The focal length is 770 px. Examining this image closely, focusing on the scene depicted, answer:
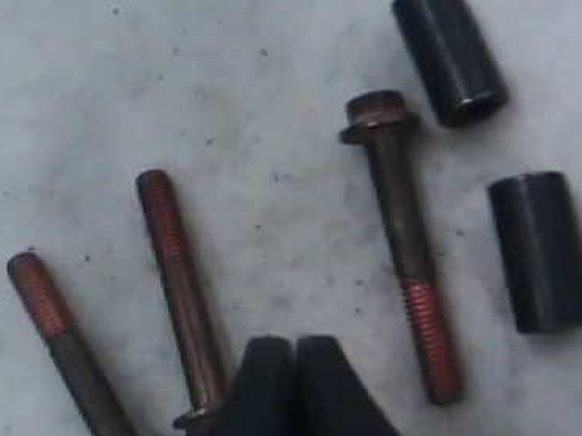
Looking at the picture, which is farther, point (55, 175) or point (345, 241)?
point (55, 175)

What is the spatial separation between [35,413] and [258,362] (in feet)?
0.472

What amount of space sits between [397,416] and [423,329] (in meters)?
0.024

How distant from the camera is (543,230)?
0.571 ft

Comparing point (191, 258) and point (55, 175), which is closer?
point (191, 258)

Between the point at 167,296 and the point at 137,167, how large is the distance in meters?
0.043

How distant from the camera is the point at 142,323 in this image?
0.721 feet

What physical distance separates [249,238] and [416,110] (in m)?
0.057

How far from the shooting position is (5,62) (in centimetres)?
25.0

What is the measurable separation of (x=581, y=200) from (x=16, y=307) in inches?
6.40

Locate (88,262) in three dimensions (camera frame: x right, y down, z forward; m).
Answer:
(-0.060, 0.013, 0.228)

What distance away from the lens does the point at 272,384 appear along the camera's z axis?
9.9 centimetres

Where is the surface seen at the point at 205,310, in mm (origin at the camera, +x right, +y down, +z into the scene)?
(-23, 25, 206)

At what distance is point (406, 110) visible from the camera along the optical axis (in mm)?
196

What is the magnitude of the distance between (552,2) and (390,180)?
63 mm

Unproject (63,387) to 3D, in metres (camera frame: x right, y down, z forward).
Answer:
(-0.065, 0.048, 0.224)

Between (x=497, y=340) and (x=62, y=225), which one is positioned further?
(x=62, y=225)

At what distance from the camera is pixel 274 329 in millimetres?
208

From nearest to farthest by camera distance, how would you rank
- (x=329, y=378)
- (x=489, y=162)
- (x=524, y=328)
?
(x=329, y=378) → (x=524, y=328) → (x=489, y=162)

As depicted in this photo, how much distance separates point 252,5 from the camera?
226 millimetres

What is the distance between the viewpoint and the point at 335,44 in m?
0.215

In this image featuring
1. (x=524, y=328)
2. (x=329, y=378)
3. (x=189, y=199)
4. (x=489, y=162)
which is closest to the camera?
(x=329, y=378)

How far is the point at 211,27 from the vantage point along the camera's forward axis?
229mm
